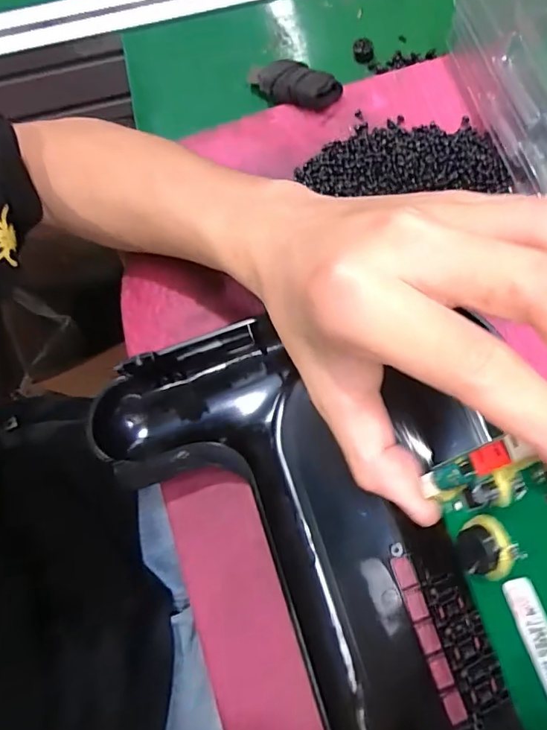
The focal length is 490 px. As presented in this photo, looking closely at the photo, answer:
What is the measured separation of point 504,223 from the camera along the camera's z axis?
4.59 inches

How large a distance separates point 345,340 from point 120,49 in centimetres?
37.8

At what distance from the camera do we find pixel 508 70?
25.0 cm

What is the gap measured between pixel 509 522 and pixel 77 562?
1.093 feet

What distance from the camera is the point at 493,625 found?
0.488 ft

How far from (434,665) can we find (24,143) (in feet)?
1.171

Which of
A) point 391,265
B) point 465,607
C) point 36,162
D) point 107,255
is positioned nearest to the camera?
point 391,265

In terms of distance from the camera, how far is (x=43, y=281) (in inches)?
41.83

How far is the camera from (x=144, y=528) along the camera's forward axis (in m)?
0.459

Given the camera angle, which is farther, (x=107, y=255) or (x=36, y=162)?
(x=107, y=255)

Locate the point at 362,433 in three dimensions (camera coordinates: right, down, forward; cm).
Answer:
(3.3, 2.2, 16.6)

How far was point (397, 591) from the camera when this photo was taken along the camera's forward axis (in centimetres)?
25.0

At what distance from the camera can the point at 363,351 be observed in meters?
0.131

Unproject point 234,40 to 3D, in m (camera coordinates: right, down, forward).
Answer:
(-0.024, -0.244, 0.361)

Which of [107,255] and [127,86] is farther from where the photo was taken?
[107,255]

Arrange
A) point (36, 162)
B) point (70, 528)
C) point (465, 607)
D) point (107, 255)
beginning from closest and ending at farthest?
point (465, 607)
point (36, 162)
point (70, 528)
point (107, 255)

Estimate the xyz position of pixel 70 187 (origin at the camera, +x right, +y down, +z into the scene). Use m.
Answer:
(-0.104, -0.099, 0.288)

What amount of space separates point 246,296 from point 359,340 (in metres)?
0.174

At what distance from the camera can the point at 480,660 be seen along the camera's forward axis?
23.3 centimetres

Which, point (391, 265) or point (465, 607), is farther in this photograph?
point (465, 607)

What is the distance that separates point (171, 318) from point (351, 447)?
0.564ft

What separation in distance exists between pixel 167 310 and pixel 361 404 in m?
0.178

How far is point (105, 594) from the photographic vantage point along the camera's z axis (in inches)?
15.90
